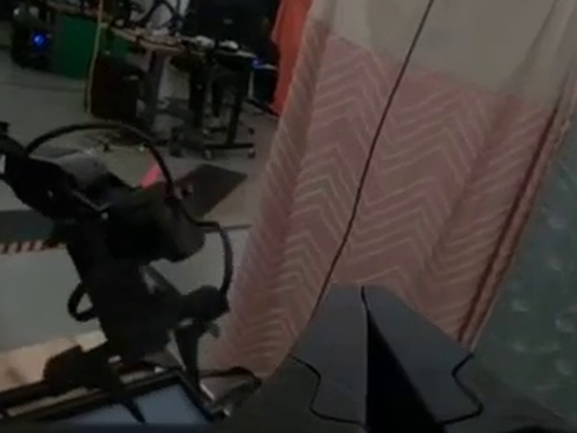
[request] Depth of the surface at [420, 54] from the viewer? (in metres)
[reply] I'd estimate 1.790 metres.
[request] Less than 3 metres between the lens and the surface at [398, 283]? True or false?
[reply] True.
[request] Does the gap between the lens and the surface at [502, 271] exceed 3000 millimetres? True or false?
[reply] False.
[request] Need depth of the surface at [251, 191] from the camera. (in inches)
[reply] That's 170.4 inches.
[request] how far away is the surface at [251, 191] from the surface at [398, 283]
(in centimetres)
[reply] Estimated: 248.1 centimetres.
